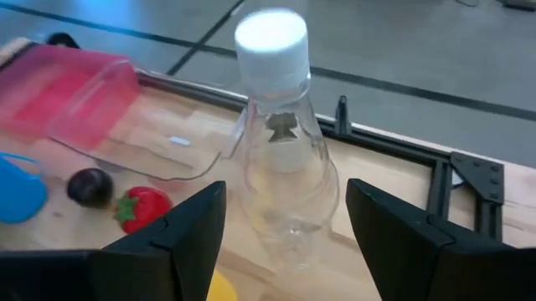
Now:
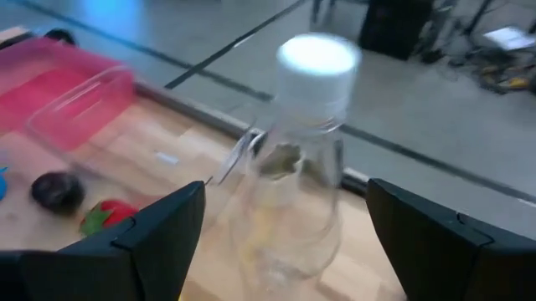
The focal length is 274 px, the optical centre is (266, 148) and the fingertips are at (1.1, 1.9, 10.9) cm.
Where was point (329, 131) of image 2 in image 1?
[301, 97]
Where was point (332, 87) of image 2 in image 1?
[281, 61]
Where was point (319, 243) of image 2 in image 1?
[321, 196]
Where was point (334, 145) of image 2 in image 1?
[308, 110]
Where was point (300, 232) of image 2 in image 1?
[302, 190]
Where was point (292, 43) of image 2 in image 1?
[246, 24]
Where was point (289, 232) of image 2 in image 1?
[289, 191]
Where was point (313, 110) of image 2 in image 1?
[276, 84]
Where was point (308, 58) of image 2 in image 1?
[260, 38]
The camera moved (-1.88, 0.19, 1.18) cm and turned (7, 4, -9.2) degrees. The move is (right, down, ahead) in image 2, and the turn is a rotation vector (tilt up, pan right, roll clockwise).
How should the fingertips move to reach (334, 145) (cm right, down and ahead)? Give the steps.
In image 1: (308, 110)
Lens distortion: small
Corrected for the turn = (308, 110) rotated by (-7, -4, 9.2) degrees = (291, 149)
Shift in x = 291 − 334 = -43 px
Pixels from centre = 291 − 266 = 25 px
Depth = (focal length × move right − pixels from centre × move ahead) / shift = (274 × (-1.88) − 25 × 1.18) / (-43) = (-515.12 − 29.5) / (-43) = -544.62 / (-43) = 12.7 cm
Right of the camera = (x − centre x) × depth / focal length = (334 − 266) × 12.7 / 274 = 3.2 cm
Down from the camera = (y − centre y) × depth / focal length = (145 − 148) × 12.7 / 274 = -0.1 cm
Offset = (right, down, depth) − fingertips = (3.2, -0.1, 12.7) − (1.1, 1.9, 10.9) = (2.1, -2.0, 1.8) cm
Between the fingers? no
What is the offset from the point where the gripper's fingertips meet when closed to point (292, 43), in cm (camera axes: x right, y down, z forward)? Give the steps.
In image 1: (246, 24)
Lens distortion: small
Corrected for the turn = (246, 24) rotated by (-7, -4, 9.2) degrees = (245, 59)
Shift in x = 245 − 292 = -47 px
Pixels from centre = 245 − 266 = -21 px
Depth = (focal length × move right − pixels from centre × move ahead) / shift = (274 × (-1.88) − (-21) × 1.18) / (-47) = (-515.12 − (-24.78)) / (-47) = -490.34 / (-47) = 10.4 cm
Right of the camera = (x − centre x) × depth / focal length = (292 − 266) × 10.4 / 274 = 1.0 cm
Down from the camera = (y − centre y) × depth / focal length = (43 − 148) × 10.4 / 274 = -4.0 cm
Offset = (right, down, depth) − fingertips = (1.0, -4.0, 10.4) − (1.1, 1.9, 10.9) = (-0.1, -5.9, -0.5) cm
Between the fingers? no
